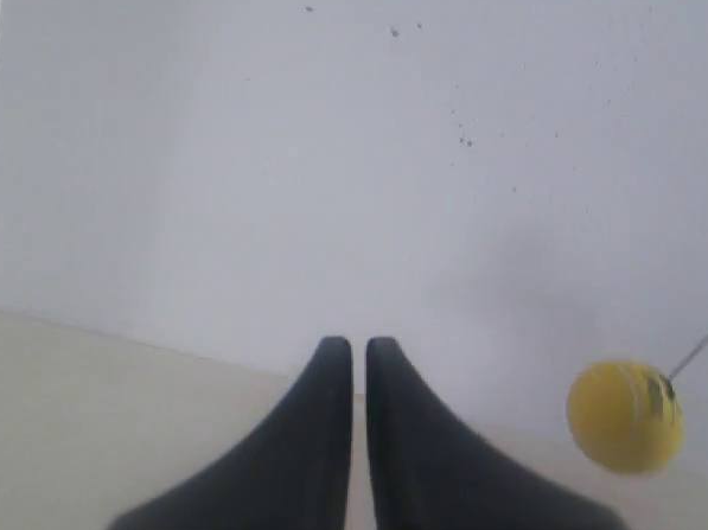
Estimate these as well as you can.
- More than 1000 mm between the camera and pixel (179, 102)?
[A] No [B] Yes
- A
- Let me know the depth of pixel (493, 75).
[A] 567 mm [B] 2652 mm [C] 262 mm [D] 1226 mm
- A
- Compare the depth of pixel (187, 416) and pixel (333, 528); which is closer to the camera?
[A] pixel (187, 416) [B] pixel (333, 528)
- B
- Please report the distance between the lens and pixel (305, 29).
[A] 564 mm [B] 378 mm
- A
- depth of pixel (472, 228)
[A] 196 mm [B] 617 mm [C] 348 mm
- B
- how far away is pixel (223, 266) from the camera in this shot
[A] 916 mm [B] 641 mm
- B
